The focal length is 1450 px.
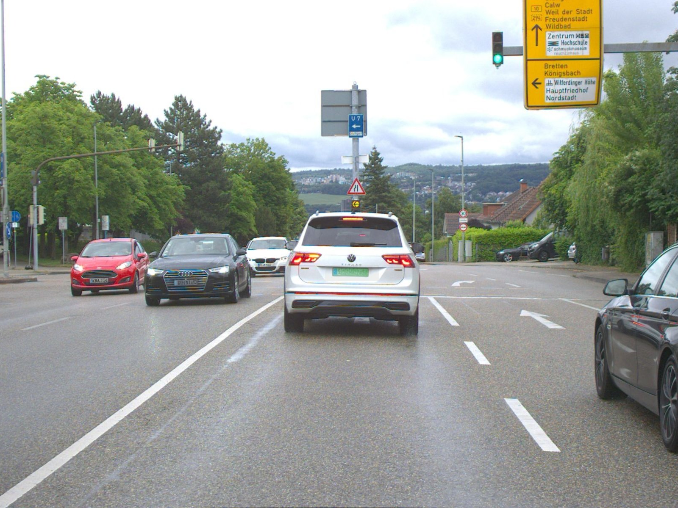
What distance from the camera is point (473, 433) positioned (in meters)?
10.7

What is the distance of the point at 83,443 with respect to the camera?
10135 millimetres

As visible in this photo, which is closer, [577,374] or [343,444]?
[343,444]

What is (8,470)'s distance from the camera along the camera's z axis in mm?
9086

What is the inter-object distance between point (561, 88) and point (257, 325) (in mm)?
17591

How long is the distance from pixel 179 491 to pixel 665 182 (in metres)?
34.8

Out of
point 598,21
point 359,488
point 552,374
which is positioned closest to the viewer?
point 359,488

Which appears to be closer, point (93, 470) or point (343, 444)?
point (93, 470)

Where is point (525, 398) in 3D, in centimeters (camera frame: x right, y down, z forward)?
(165, 127, 1290)

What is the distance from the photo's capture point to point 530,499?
8.18 m

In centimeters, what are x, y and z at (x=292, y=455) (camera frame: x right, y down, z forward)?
(-31, 132, 958)

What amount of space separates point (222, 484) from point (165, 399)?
13.4 feet

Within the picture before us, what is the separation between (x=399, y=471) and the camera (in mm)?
9071

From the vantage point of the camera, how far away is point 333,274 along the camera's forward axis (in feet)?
61.4

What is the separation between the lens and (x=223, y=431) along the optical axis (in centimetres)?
1092

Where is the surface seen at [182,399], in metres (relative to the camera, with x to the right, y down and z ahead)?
(-1.35, 1.25, 12.51)

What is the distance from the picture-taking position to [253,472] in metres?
8.87

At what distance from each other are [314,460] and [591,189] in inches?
2067

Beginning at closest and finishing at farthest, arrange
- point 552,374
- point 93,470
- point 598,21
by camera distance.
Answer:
point 93,470, point 552,374, point 598,21

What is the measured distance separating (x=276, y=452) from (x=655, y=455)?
8.42 feet

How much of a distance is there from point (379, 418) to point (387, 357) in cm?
504

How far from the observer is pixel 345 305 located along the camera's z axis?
1864 centimetres

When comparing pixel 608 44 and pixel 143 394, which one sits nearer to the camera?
pixel 143 394
